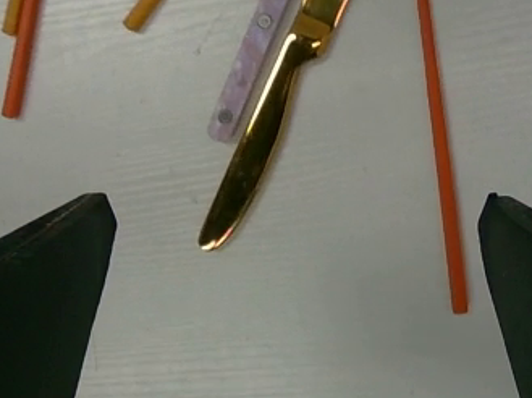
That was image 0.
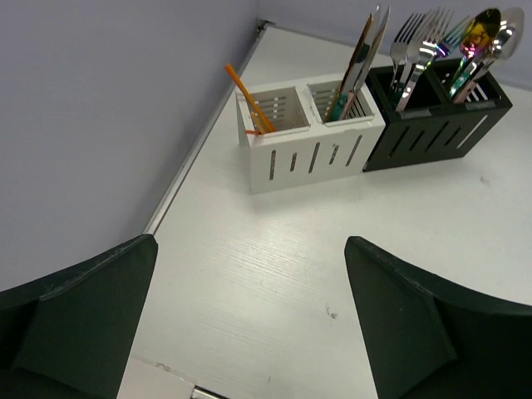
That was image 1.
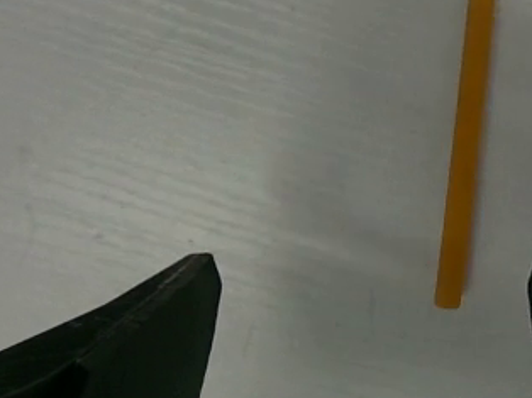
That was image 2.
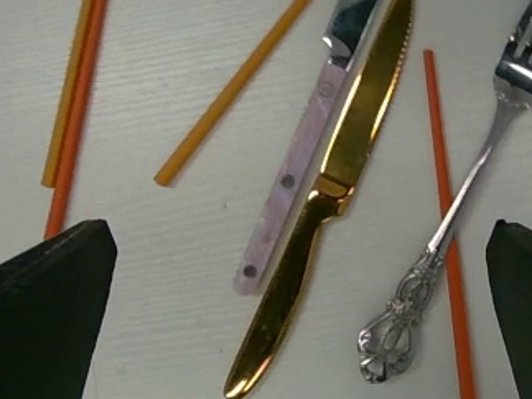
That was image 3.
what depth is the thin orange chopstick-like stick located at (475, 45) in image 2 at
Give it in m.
about 0.153 meters
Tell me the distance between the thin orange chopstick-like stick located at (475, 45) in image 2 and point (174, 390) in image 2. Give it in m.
about 0.101 meters
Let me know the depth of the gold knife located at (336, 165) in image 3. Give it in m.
about 0.295 meters
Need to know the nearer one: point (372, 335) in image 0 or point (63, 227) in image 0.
point (63, 227) in image 0
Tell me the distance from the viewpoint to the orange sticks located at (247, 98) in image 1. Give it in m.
about 0.441 meters
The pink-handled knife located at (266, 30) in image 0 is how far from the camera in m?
about 0.275 meters
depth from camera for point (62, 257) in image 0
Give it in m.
about 0.123 meters
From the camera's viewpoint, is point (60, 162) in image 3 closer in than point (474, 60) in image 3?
nope
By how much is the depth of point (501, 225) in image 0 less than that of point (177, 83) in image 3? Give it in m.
0.184 meters
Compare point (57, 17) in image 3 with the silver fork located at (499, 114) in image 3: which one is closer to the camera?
the silver fork located at (499, 114) in image 3
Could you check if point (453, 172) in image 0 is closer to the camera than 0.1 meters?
nope
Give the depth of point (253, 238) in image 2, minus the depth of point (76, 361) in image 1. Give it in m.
0.097 meters
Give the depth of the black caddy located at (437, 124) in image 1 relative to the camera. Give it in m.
about 0.459 meters
